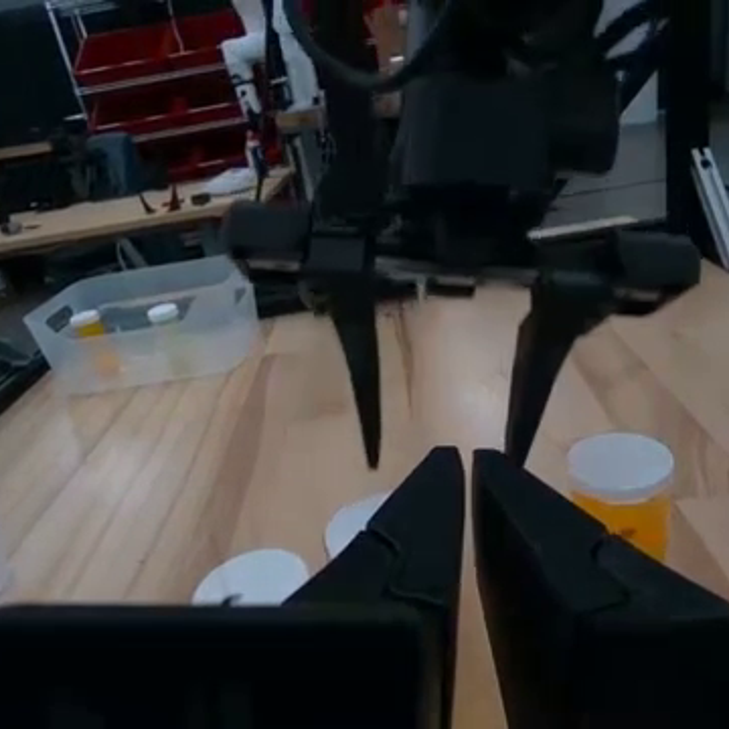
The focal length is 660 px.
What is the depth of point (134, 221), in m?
2.074
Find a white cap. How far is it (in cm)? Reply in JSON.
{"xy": [620, 462], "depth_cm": 28.7}
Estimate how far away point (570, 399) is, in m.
0.475
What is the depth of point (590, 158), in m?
0.209
